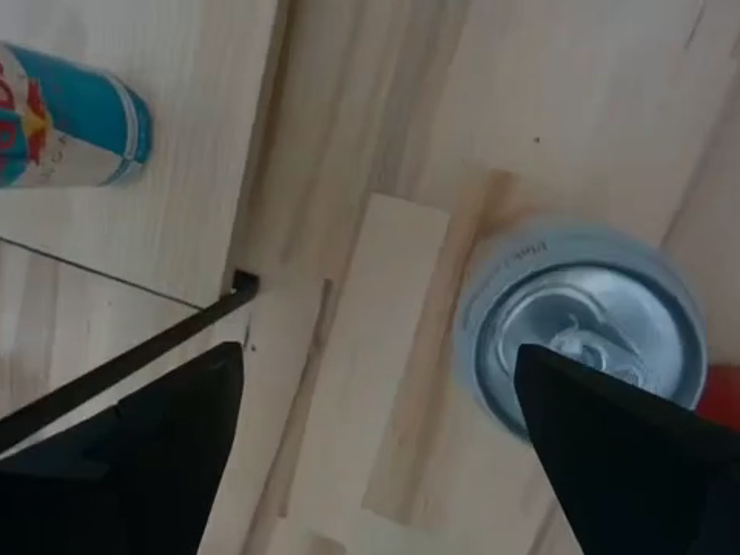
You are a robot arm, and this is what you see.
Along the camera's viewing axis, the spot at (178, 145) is 22.4 cm out.
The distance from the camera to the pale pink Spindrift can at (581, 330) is 12.9 cm.
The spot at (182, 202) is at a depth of 22.8 cm.
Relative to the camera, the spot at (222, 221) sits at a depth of 22.6 cm.
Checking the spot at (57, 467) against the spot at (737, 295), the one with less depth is the spot at (57, 467).
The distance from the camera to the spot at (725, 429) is 7.1 cm.
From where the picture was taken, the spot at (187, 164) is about 22.5 cm away.
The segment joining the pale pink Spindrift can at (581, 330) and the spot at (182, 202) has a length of 17.9 cm.
